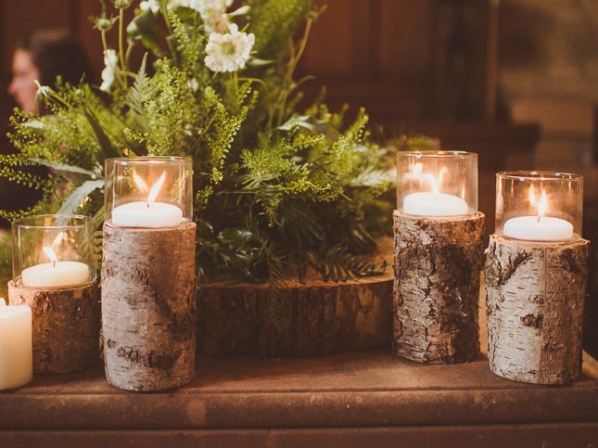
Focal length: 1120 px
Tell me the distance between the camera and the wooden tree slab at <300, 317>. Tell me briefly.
About 1.30m.

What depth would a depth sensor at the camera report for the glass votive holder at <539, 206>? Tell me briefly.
Maybe 1.23m.

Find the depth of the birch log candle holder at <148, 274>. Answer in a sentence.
The camera is 1.17m from the birch log candle holder at <148, 274>.

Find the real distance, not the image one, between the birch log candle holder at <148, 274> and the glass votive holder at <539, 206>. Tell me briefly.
About 0.43m, straight-line.

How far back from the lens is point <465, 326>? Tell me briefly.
Roughly 1.26m from the viewpoint.

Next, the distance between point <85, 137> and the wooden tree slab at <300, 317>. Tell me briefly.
Looks like 0.35m.

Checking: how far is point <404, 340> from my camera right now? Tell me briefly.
Roughly 1.28m from the viewpoint.

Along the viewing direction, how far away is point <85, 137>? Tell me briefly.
Close to 1.39m.

